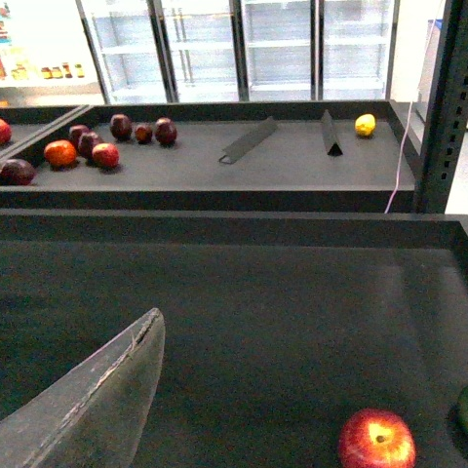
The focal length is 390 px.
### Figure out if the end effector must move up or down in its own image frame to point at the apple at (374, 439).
down

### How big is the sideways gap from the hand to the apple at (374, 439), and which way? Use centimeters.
8.1 right

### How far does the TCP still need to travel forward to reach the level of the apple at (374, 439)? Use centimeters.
17.7

